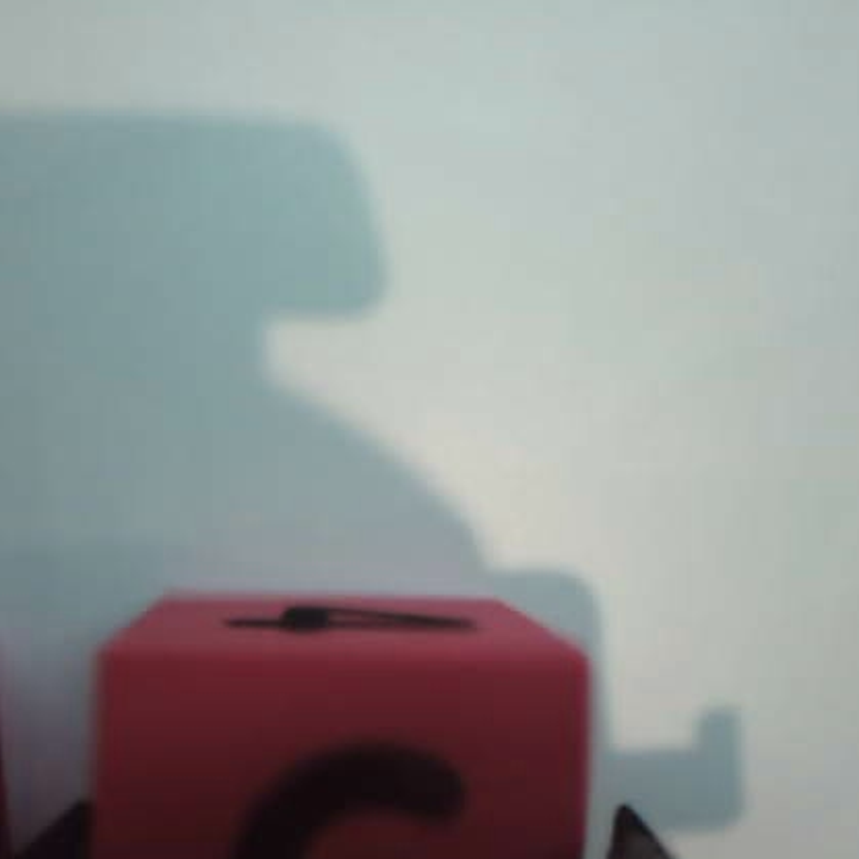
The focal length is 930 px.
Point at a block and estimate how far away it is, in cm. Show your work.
Pixel: (341, 777)
Endpoints: (96, 776), (585, 776)
Size in pixels = 585 − 96 = 489 px
Real size ≈ 4.6 cm
Distance from the camera = focal length × real size ÷ size in pixels = 930 × 4.6 ÷ 489 = 8.7 cm
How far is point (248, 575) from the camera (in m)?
0.15
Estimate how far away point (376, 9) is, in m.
0.14
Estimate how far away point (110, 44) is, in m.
0.14
